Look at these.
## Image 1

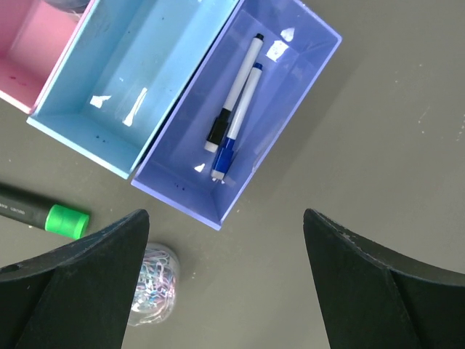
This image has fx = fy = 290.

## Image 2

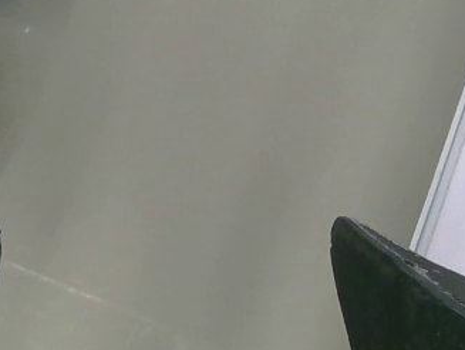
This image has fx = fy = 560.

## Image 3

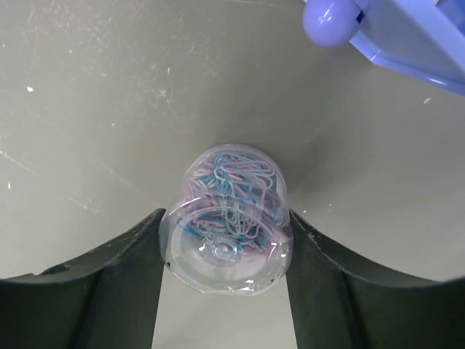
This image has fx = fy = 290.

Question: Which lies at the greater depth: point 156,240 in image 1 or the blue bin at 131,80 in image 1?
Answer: point 156,240 in image 1

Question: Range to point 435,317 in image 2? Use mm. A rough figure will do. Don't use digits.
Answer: ninety-five millimetres

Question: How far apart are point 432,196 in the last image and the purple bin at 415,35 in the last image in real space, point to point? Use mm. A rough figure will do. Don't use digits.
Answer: one hundred nineteen millimetres

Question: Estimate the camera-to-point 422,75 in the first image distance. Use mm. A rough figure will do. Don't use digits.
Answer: two hundred eighty-four millimetres

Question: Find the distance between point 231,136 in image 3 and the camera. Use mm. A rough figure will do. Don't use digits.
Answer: one hundred fifty-four millimetres

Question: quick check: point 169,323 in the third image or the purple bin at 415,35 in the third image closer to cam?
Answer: the purple bin at 415,35 in the third image

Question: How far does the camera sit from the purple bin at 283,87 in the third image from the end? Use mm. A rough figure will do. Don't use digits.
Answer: two hundred fifty-six millimetres

